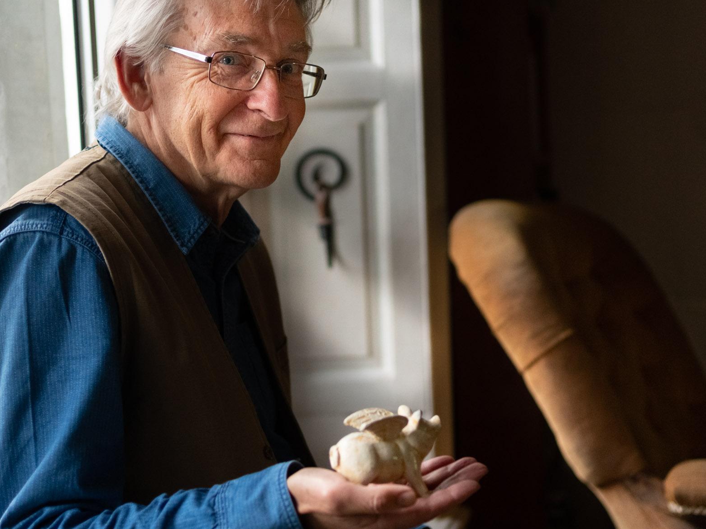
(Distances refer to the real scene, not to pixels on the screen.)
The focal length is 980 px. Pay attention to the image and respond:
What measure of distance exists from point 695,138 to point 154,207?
2.27m

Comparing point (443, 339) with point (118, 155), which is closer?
point (118, 155)

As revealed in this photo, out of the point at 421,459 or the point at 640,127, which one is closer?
the point at 421,459

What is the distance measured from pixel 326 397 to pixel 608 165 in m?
1.43

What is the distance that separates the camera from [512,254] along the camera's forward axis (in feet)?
5.51

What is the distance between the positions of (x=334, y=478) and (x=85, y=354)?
0.25m

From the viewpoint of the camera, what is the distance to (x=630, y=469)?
1.59 m

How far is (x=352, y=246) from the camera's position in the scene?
6.50ft

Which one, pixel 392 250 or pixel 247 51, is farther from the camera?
pixel 392 250

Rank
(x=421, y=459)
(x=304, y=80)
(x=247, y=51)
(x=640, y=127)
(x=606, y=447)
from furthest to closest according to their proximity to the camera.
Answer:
(x=640, y=127) → (x=304, y=80) → (x=606, y=447) → (x=247, y=51) → (x=421, y=459)

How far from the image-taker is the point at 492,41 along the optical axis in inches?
99.3

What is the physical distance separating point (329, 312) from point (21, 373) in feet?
3.82

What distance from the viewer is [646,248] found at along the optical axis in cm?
298

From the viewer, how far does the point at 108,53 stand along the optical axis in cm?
107

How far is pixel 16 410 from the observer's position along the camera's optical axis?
845mm

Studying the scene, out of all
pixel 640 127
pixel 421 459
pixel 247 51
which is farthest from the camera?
pixel 640 127

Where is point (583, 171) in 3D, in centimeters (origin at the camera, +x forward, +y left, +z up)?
(302, -71, 29)

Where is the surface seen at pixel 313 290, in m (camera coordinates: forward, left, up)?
(1.98, 0.08, -0.05)

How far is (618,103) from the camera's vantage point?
117 inches

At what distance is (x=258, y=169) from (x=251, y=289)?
0.70 feet

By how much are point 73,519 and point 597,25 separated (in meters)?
2.54

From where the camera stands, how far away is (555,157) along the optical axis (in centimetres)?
303

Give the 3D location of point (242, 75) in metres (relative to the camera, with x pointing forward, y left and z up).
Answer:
(1.05, 0.12, 0.20)
